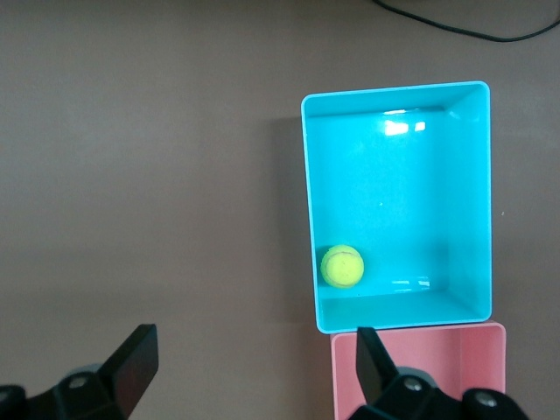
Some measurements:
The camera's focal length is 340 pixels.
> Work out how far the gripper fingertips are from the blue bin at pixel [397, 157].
43.6 cm.
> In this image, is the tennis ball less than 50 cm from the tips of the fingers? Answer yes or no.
Yes.
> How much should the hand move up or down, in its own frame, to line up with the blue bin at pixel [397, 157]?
Up by 10.2 cm.
